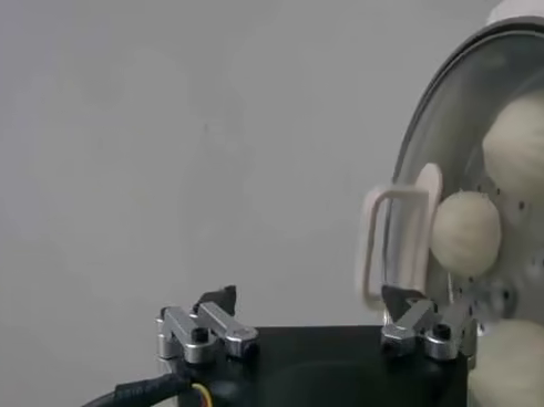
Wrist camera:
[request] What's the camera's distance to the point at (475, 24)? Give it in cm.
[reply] The point at (475, 24) sits about 52 centimeters away.
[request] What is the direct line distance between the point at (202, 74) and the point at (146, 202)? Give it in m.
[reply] They're about 0.21 meters apart.
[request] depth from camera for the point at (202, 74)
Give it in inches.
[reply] I'd estimate 21 inches.
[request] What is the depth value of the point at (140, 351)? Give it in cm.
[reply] Close to 57 centimeters.
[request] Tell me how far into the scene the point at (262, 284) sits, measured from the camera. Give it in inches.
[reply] Estimated at 22 inches.
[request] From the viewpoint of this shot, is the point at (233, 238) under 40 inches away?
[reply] yes
